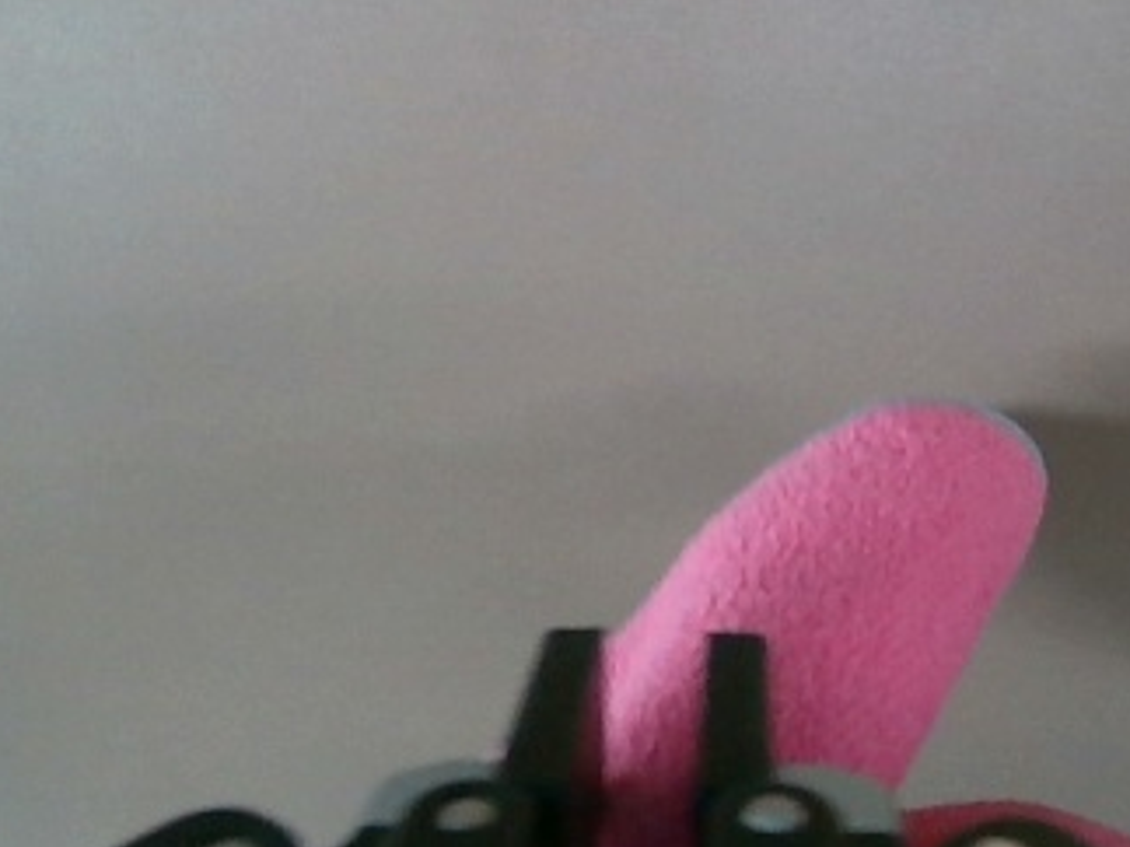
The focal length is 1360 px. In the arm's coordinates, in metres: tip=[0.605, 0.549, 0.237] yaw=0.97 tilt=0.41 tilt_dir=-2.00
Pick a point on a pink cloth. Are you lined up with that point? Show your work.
Pink cloth: pixel (872, 551)
Where the gripper would land: (657, 715)
Offset right in the image ~ 0.018 m
Offset up in the image ~ 0.012 m
Image right, in the arm's axes = (cos(yaw), sin(yaw)) = (cos(0.97), sin(0.97)) = (0.565, 0.825)
Image up, in the arm's axes = (-sin(yaw), cos(yaw)) = (-0.825, 0.565)
Move = offset right * image right + offset up * image up = 0.018 * (0.565, 0.825) + 0.012 * (-0.825, 0.565) = (0.000, 0.022) m
Goal = tip + move = (0.605, 0.549) + (0.000, 0.022) = (0.605, 0.571) m
Length of the move = sqrt(0.000**2 + 0.022**2) = 0.022 m
Lined up (within 0.02 m)? 0.022 >= 0.02, so no
